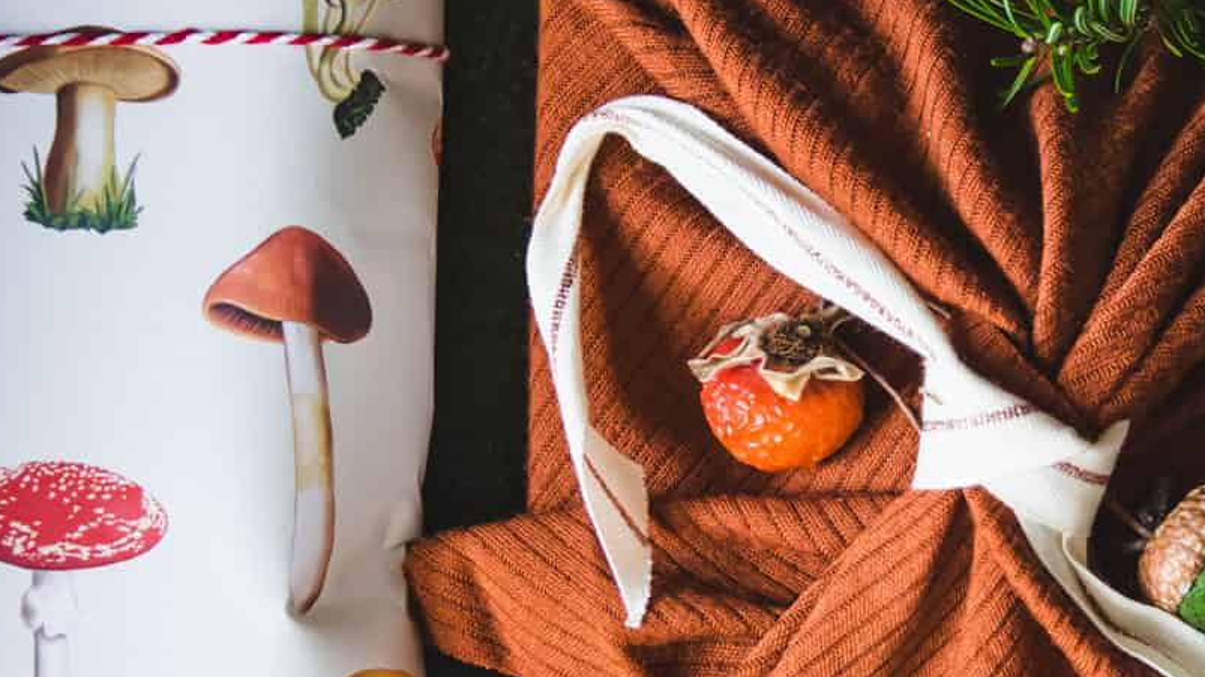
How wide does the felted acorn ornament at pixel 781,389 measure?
About 3.0 cm.

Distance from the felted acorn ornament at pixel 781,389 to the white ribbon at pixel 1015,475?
About 4.8 cm.

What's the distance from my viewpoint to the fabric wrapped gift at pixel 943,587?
About 45.1 cm.

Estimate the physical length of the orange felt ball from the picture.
About 3.0 cm.

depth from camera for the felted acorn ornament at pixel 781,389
About 45.2 cm.

